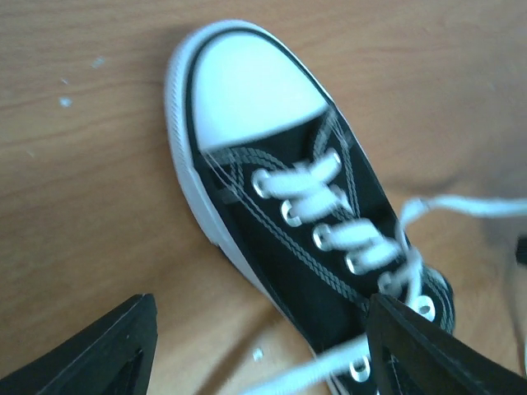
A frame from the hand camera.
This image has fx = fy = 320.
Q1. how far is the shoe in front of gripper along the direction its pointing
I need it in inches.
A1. about 1.8 in

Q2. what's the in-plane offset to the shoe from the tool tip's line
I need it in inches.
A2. right by 0.3 in, then up by 0.9 in

